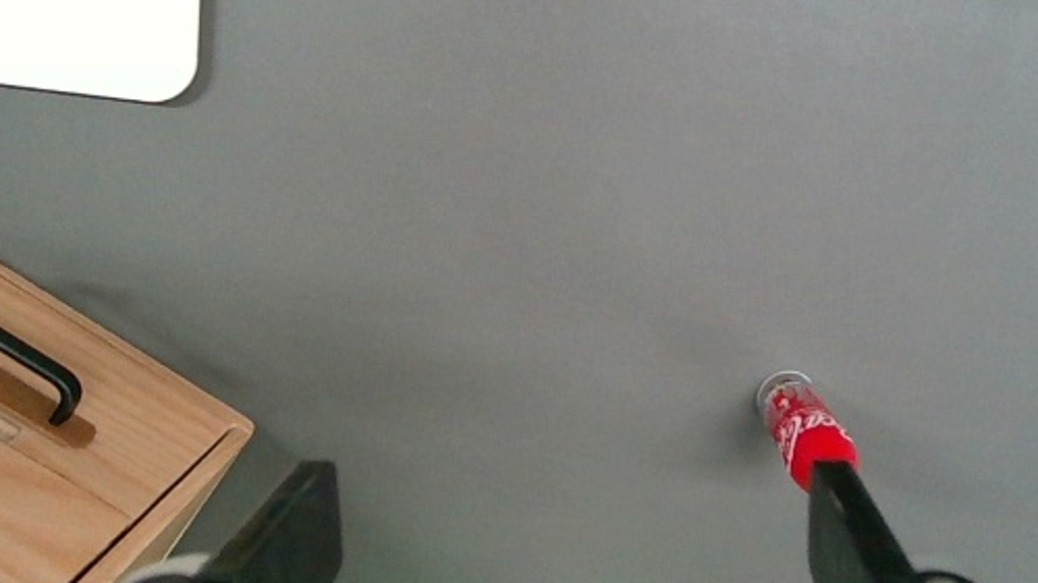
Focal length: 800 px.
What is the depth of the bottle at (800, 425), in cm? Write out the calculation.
Physical span ≈ 4.4 cm
Edges: (777, 438), (829, 411)
Span in the image = √((829 − 777)² + (438 − 411)²) = 59 px
Distance = focal length × physical span ÷ span in the image = 800 × 4.4 ÷ 59 = 59.7 cm
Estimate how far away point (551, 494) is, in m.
0.678
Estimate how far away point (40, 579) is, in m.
0.434
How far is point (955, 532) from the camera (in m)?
0.704
